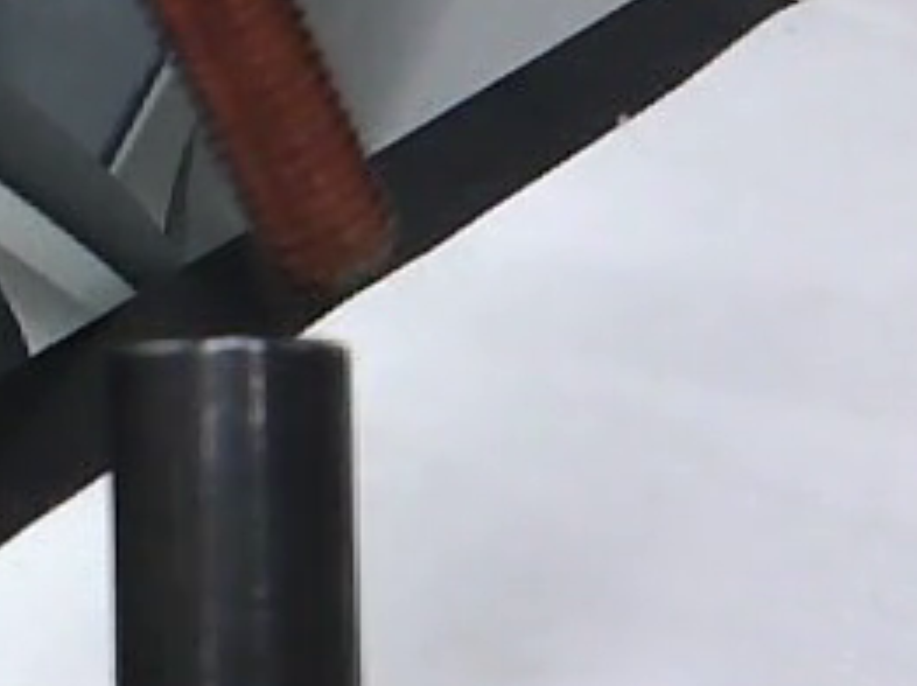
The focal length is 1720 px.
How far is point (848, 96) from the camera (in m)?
0.71
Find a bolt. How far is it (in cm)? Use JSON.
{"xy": [257, 92], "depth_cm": 10.7}
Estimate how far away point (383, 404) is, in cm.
55.3
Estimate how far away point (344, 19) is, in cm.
95.2
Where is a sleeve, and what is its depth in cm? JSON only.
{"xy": [232, 565], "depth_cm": 11.5}
